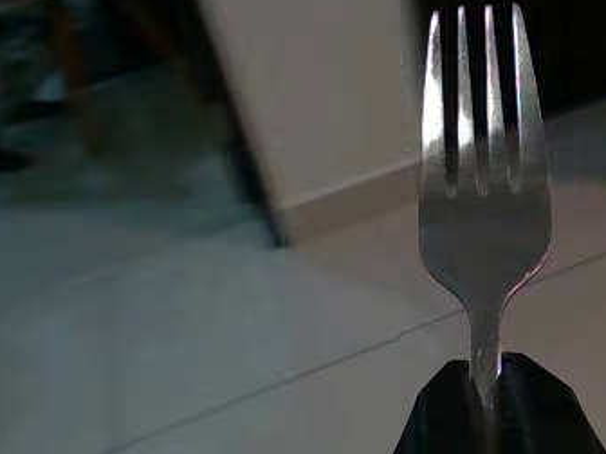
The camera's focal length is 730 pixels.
[request] The point at 435,98 and the fork at 486,168: distance?
[reply] That's roughly 1.5 cm.
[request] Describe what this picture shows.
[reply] A shiny metal fork points upward from a dark gripper, with a pale tiled floor and the base of a wall blurred in the background.
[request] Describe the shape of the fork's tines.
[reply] Long, thin and tapered.
[request] which is nearer, the point at 435,98 or the point at 442,379
[reply] Should be the point at 442,379.
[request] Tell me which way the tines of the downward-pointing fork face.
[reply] They point up, not down.
